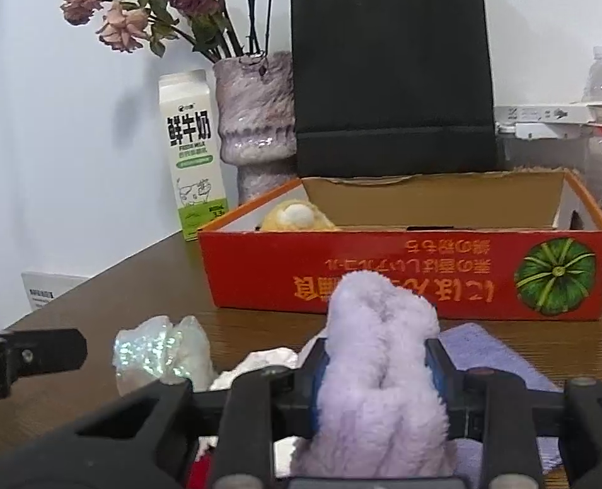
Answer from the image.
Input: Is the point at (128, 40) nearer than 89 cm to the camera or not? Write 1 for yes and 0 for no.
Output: 1
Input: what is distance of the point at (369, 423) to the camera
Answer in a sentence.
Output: From the viewpoint of this photo, the point at (369, 423) is 0.092 m away.
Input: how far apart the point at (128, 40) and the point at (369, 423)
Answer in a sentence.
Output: Taking depth into account, the point at (128, 40) and the point at (369, 423) are 0.592 m apart.
